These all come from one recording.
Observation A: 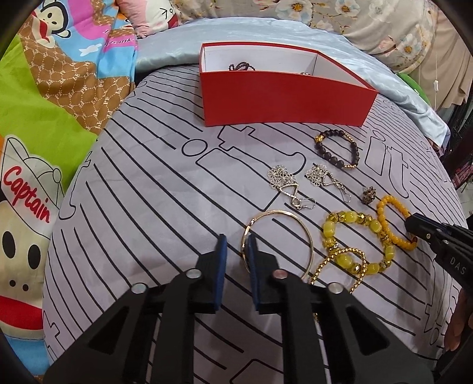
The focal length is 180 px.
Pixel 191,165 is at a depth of 162 millimeters.
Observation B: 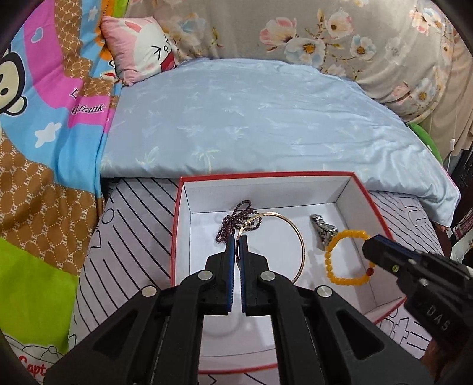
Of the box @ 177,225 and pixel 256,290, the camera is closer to pixel 256,290.
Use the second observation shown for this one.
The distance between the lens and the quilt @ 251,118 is 342 millimeters.
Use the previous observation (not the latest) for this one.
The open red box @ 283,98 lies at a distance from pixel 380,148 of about 159 millimeters.
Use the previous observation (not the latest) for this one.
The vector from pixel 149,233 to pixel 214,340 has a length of 92 millimeters.
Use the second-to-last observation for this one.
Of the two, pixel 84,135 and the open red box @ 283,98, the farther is pixel 84,135.
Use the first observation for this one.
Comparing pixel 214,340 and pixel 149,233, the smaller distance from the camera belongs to pixel 214,340.
